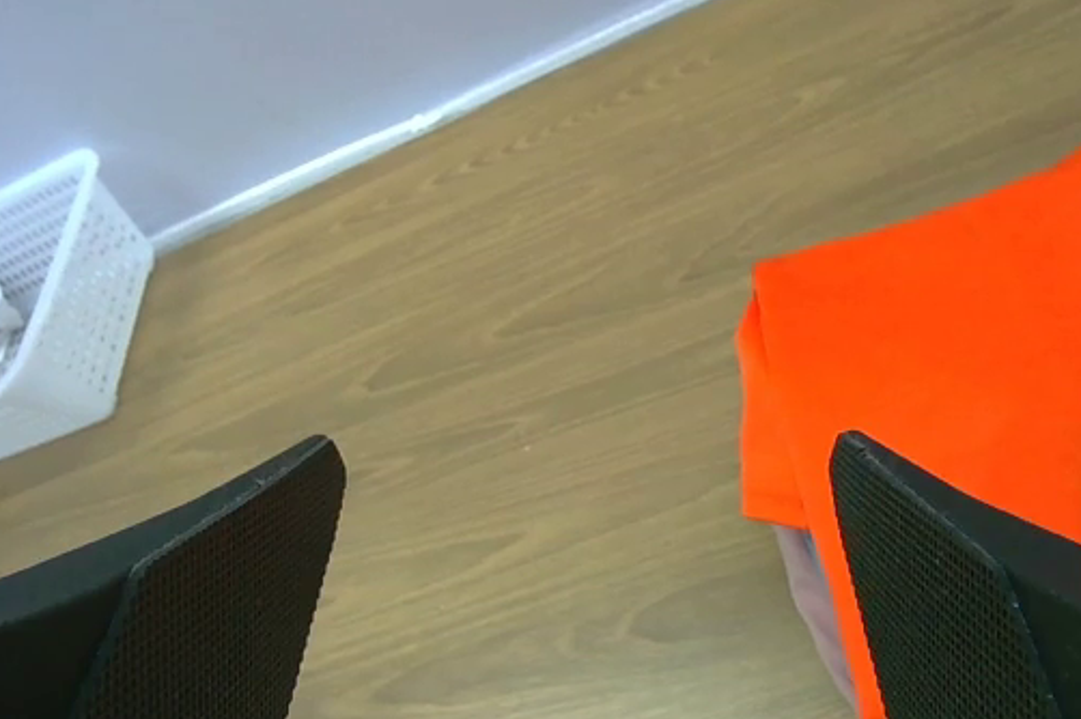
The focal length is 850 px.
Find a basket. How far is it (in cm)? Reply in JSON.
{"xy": [65, 255], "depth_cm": 66.8}
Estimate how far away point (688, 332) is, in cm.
50.0
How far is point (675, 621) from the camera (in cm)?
41.9
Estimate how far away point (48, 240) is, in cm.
80.1
